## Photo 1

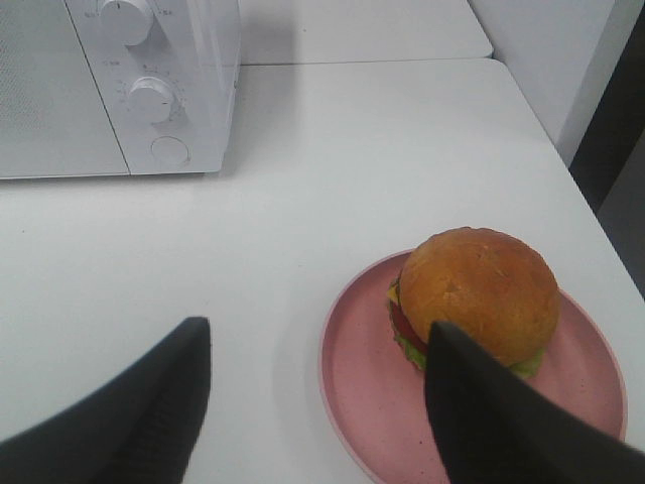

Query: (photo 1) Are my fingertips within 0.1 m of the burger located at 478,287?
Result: no
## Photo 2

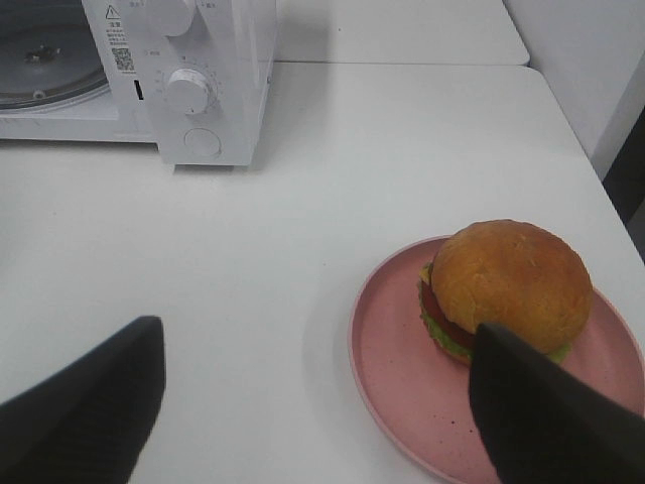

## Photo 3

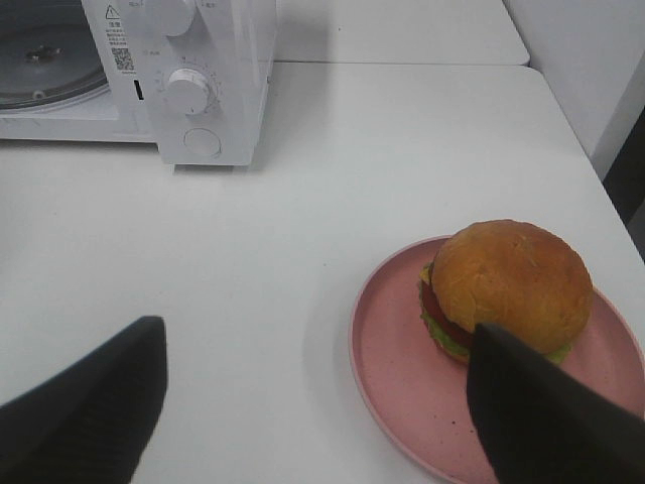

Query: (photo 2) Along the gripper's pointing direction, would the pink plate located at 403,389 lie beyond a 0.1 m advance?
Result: yes
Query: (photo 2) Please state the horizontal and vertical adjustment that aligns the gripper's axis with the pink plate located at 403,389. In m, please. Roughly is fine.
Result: right 0.06 m, then down 0.16 m
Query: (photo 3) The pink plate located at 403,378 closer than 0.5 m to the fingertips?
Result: yes
